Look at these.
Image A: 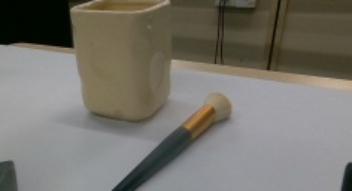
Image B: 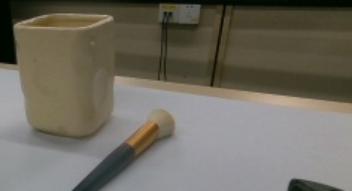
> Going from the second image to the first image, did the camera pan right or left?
left
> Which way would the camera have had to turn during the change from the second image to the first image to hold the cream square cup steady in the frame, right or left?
right
